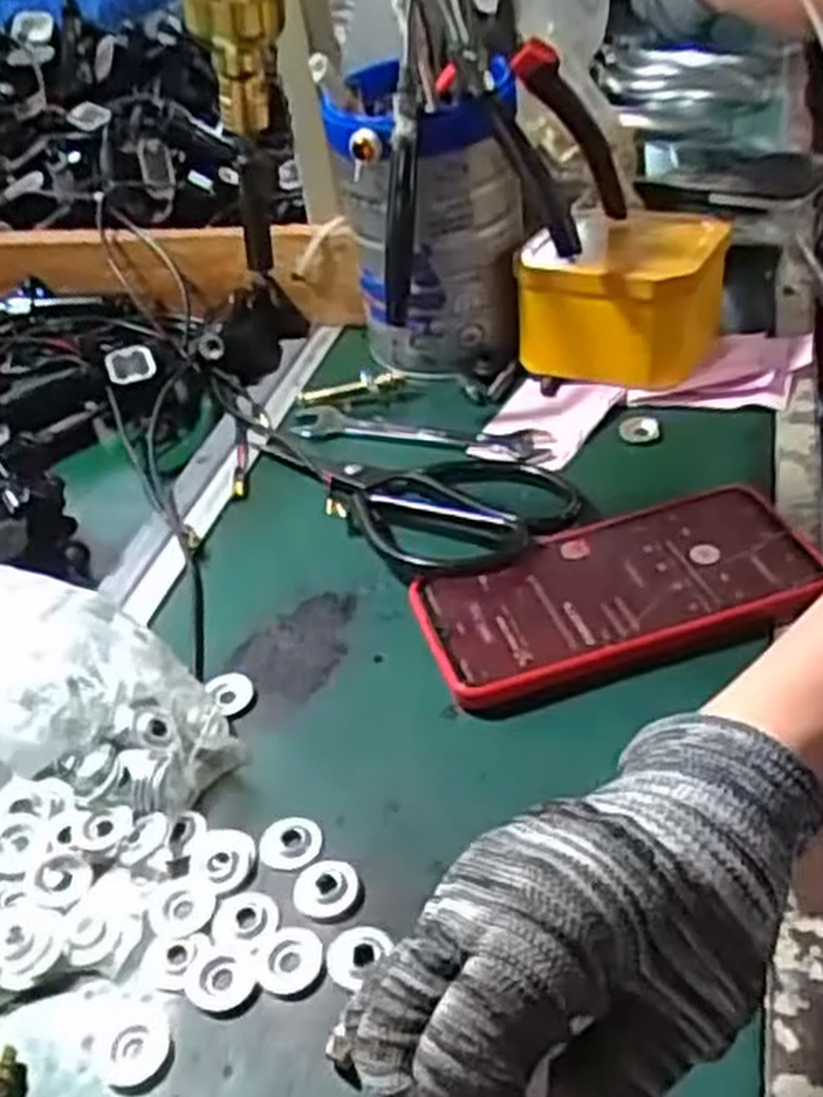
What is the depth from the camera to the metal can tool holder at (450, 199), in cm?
58.3
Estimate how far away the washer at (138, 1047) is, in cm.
32.7
